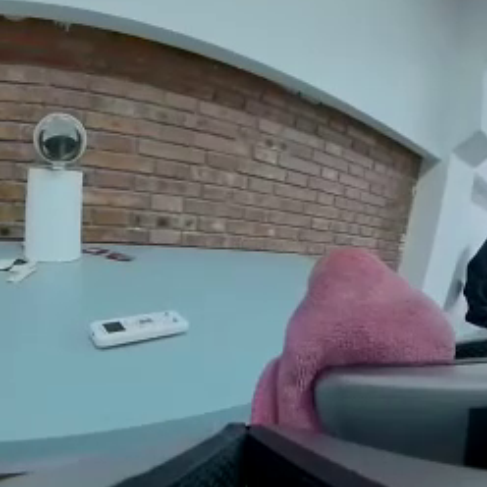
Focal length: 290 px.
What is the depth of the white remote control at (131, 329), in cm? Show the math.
True size ≈ 13.1 cm
Endpoints: (90, 336), (188, 321)
Size in pixels = √((188 - 90)² + (336 - 321)²) = 99 px
Distance from the camera = focal length × true size / size in pixels = 290 × 13.1 / 99 = 38.4 cm
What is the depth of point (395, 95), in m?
1.164
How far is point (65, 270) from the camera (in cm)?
58.8
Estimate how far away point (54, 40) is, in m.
0.646
